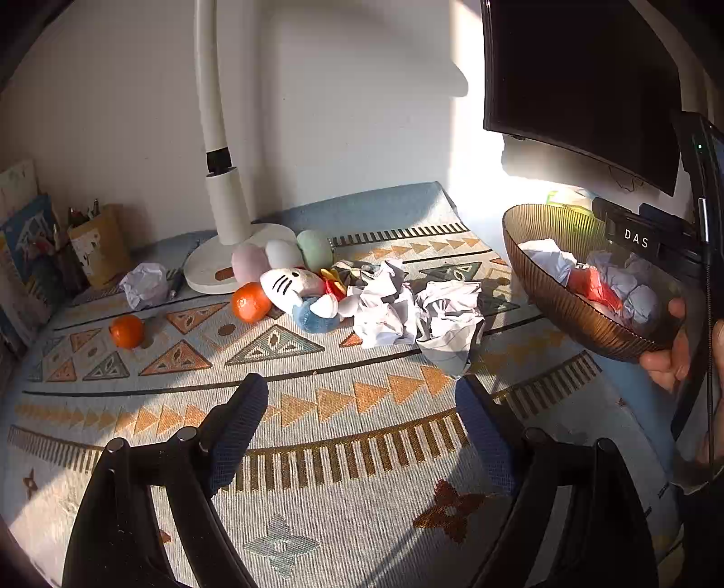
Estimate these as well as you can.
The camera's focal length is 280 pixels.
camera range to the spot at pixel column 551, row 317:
19.9 cm
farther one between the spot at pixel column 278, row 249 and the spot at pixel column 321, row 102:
the spot at pixel column 321, row 102
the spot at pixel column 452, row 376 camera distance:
19.5 cm
